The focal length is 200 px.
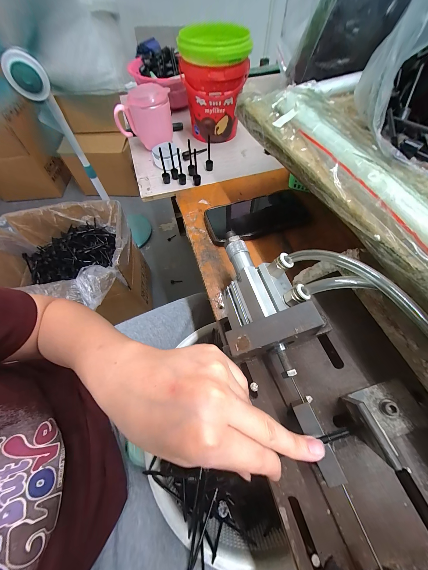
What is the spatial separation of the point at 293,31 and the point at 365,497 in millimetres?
884

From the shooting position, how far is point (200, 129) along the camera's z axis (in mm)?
449

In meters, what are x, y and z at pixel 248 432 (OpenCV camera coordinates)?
(0.020, 0.088, 0.120)

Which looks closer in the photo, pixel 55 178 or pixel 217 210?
pixel 217 210

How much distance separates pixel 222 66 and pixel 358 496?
580 mm

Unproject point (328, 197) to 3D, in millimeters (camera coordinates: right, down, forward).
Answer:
(100, -76, 175)

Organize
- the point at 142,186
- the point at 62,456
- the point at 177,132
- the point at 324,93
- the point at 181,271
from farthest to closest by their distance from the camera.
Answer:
the point at 181,271, the point at 177,132, the point at 142,186, the point at 324,93, the point at 62,456

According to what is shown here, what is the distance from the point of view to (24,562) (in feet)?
0.502

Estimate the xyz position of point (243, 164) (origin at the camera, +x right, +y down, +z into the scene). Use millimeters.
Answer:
(62, -257, 428)

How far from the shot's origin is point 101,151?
4.165 ft

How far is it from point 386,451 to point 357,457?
0.172ft

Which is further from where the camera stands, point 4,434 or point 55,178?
point 55,178

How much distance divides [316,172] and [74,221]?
0.924 metres

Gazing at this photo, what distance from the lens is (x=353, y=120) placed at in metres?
0.217

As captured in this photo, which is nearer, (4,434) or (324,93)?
(4,434)

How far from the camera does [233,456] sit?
0.110 meters

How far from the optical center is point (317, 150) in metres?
0.191

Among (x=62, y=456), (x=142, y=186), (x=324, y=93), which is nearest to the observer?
(x=62, y=456)

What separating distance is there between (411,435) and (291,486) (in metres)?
0.102

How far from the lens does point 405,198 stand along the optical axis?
13.9cm

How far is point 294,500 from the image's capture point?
16.3cm

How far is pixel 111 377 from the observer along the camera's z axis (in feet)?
0.470

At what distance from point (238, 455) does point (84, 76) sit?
1.612 metres
